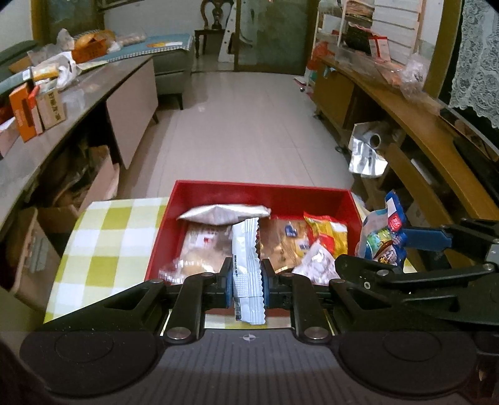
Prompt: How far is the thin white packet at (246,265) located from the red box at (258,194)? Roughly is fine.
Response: approx 258 millimeters

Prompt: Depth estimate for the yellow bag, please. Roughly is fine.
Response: Close to 325 millimeters.

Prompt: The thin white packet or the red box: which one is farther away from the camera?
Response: The red box is more distant.

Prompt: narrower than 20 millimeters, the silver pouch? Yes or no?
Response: no

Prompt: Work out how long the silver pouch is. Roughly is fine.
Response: Looks like 131 millimeters.

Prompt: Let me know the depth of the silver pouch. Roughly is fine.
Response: It's roughly 340 millimeters from the lens.

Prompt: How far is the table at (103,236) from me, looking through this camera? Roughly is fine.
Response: 355 millimeters, roughly.

